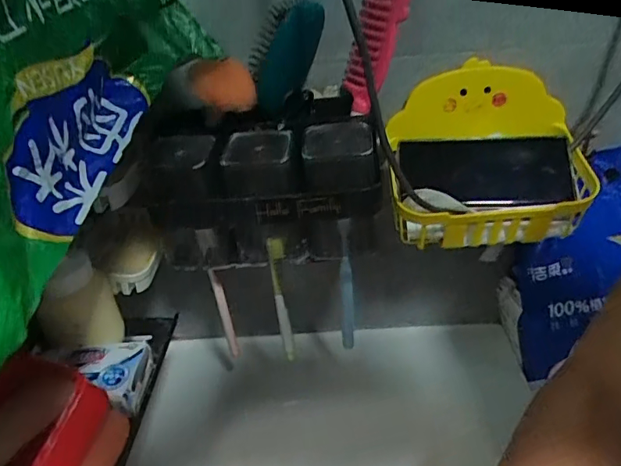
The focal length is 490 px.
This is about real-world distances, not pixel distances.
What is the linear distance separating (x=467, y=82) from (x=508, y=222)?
15.5 cm

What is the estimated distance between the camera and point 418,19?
461 millimetres

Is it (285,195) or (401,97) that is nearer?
(285,195)

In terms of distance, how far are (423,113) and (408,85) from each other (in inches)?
1.34

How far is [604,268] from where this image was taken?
55.5 centimetres

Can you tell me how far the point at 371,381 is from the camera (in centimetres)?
64.7

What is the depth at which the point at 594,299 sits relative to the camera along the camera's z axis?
561mm

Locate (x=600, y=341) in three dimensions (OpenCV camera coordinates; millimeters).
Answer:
(221, 83, 371)

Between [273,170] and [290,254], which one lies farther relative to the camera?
[290,254]

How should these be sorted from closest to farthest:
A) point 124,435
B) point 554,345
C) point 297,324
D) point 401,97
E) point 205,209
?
point 124,435 → point 205,209 → point 401,97 → point 554,345 → point 297,324

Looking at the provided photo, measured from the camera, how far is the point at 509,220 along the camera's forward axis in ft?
1.520

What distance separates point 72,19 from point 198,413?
18.25 inches

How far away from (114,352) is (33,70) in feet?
0.854

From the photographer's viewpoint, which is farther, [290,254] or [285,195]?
[290,254]

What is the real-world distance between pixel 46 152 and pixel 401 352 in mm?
535

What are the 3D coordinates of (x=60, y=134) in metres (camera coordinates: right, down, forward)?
(-0.134, -0.053, 0.260)

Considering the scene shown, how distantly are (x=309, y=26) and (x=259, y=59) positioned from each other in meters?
0.064

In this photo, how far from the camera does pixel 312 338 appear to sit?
67.6 centimetres

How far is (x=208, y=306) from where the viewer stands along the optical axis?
2.280 ft

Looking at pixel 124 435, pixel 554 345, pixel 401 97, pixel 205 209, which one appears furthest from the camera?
pixel 554 345

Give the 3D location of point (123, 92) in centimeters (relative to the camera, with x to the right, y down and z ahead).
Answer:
(-12.8, -9.6, 33.4)

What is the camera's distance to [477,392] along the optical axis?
2.076ft

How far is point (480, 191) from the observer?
1.614 ft
